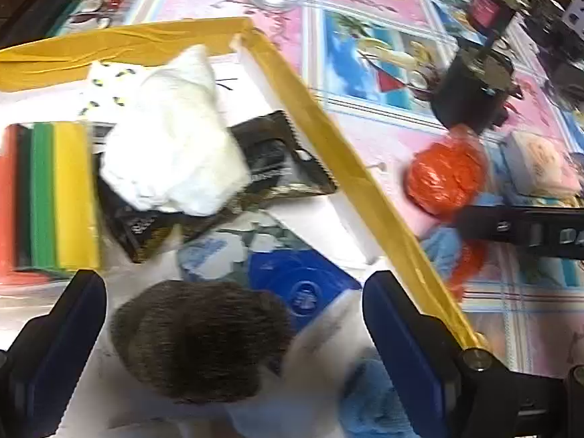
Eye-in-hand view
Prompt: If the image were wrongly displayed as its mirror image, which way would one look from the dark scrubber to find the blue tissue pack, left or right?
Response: Left

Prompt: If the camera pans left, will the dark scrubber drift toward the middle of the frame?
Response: Yes

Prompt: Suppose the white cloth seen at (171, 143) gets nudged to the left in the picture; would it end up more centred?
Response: No

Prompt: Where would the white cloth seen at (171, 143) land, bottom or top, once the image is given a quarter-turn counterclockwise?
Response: Bottom

